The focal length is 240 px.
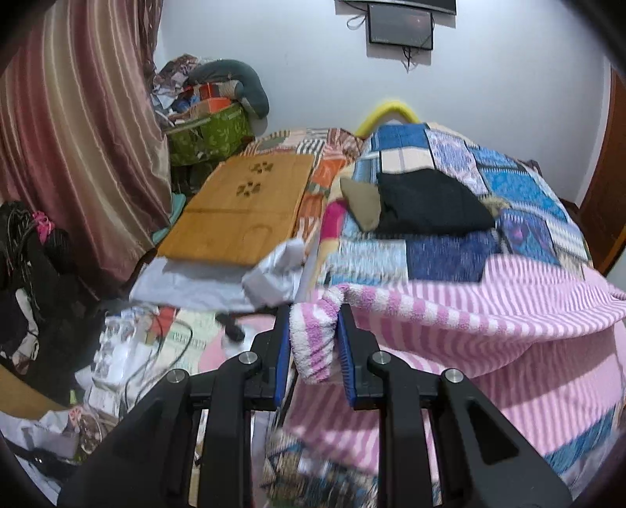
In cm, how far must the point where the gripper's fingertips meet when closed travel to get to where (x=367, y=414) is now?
9.3

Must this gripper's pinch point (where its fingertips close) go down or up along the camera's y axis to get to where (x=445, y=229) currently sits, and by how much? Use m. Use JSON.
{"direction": "up", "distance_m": 0.077}

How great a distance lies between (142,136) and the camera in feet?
3.42

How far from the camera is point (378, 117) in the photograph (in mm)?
1354

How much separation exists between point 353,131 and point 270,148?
811 mm

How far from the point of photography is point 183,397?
54mm

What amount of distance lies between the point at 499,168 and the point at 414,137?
323 millimetres

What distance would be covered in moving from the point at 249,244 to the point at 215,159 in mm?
1107

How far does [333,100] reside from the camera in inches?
53.16

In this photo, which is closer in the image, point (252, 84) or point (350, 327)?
point (350, 327)

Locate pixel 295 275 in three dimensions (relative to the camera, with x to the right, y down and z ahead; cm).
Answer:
(-3.3, 4.4, 45.9)

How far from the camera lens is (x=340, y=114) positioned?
1.42m

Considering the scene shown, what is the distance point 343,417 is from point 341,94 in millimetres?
1642

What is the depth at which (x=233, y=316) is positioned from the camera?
1.554ft

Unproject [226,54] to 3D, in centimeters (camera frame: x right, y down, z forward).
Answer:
(-59.8, -137.0, 115.6)

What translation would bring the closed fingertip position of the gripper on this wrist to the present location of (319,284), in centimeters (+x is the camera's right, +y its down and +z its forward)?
(0.8, 0.7, 17.8)

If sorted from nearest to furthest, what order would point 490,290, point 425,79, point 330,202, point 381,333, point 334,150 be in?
point 381,333, point 490,290, point 330,202, point 334,150, point 425,79

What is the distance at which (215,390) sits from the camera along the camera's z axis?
5.8 cm

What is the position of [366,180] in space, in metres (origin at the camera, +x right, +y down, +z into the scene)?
(0.147, -0.197, 0.632)

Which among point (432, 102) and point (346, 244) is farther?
point (432, 102)

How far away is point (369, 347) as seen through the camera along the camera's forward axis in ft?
0.27

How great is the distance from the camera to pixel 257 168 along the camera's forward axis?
2.440 ft

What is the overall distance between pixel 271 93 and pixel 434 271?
158.9 cm

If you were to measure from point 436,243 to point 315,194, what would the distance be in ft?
1.39

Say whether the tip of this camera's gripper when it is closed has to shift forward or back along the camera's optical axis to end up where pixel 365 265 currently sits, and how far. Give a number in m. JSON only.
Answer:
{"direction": "forward", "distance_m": 0.203}

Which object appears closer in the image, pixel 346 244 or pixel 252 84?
pixel 346 244

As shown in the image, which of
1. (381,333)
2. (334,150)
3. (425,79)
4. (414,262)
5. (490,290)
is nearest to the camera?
(381,333)
